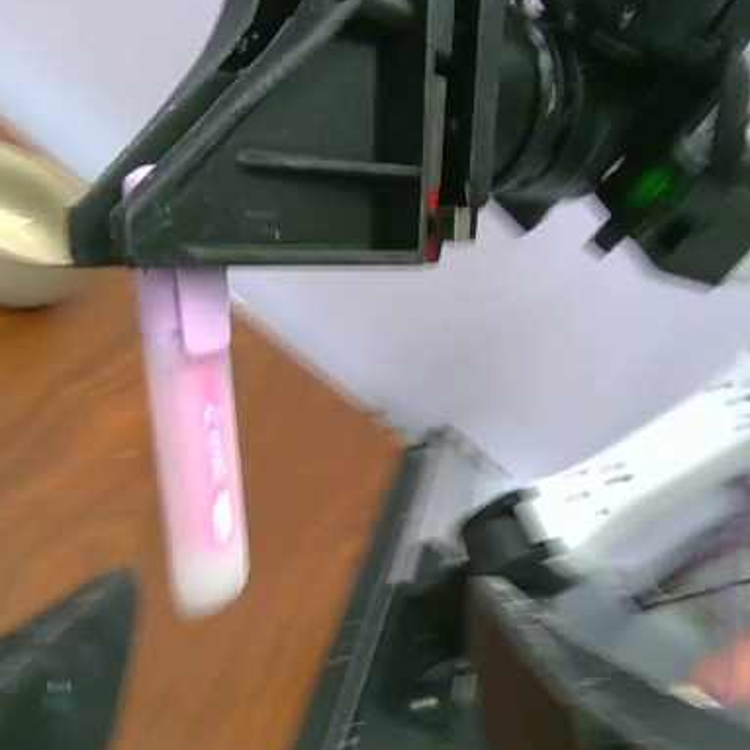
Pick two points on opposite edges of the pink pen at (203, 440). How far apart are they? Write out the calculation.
Actual span ≈ 2.2 cm
Edges: (154, 444), (236, 438)
Span in pixels = √((236 - 154)² + (444 - 438)²) = 82 px
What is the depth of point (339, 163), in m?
0.193
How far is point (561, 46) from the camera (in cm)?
24.3
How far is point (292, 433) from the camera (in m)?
0.715
